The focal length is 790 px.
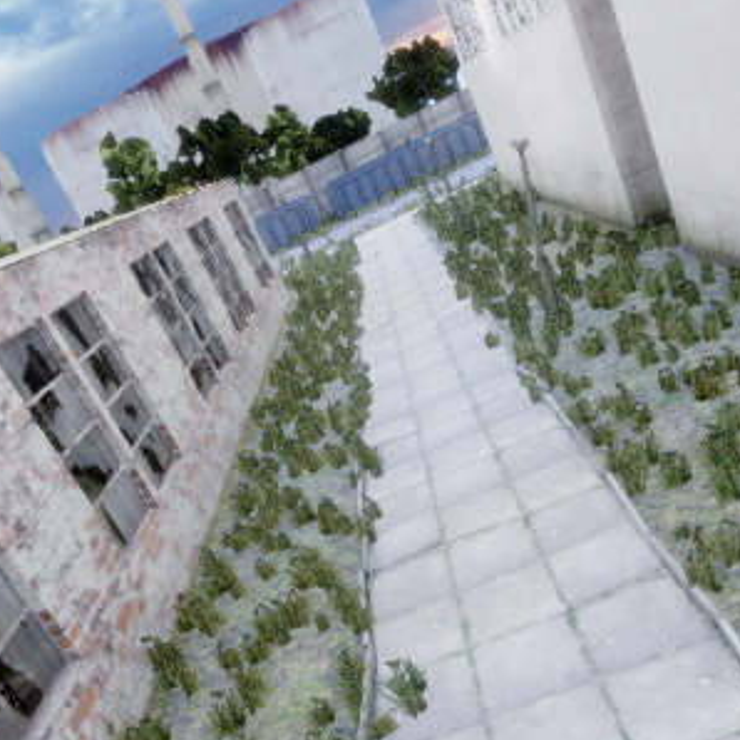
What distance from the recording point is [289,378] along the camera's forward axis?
19.0m

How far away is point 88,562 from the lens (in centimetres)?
913

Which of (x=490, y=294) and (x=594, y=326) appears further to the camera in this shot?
(x=490, y=294)

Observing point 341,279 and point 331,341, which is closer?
point 331,341

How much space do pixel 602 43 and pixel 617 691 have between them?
14553mm

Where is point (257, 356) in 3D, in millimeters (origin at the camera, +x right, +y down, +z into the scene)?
(-3186, -251, 22391)

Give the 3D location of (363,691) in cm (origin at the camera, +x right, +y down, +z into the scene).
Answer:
(-6, 305, 716)

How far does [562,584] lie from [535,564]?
0.56 metres

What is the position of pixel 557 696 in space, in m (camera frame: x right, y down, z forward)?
(1.55, 2.72, 6.30)

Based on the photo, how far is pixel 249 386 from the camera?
20117 mm

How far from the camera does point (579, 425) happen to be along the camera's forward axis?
10768 millimetres

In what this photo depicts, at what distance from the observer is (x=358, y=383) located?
16417 millimetres

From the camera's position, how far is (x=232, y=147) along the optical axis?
6222 cm

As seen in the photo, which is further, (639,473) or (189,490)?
(189,490)

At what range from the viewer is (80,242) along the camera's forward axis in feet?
44.5

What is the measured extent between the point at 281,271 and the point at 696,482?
34.9 meters

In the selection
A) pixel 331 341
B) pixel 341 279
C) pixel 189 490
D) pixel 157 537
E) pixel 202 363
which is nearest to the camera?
pixel 157 537

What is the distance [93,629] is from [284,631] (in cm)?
214

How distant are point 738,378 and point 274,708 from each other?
6.70 meters

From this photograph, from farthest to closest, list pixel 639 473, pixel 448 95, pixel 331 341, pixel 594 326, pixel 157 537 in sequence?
pixel 448 95, pixel 331 341, pixel 594 326, pixel 157 537, pixel 639 473

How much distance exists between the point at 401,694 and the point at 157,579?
4833 mm

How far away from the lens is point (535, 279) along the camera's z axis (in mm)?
17349

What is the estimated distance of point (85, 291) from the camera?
505 inches
